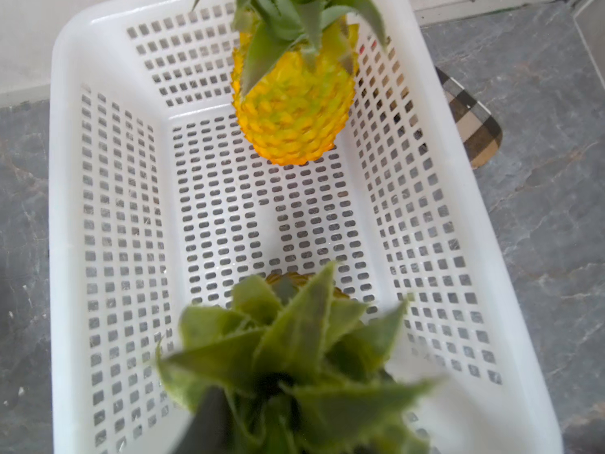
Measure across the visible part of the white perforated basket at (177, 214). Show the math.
Actual size ≈ 27.2 cm
Opposite edges: (49, 216), (485, 211)
Size in pixels = √((485 − 49)² + (216 − 211)²) = 436 px
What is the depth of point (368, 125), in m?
0.243
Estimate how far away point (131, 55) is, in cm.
23.7
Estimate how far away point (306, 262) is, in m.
0.261
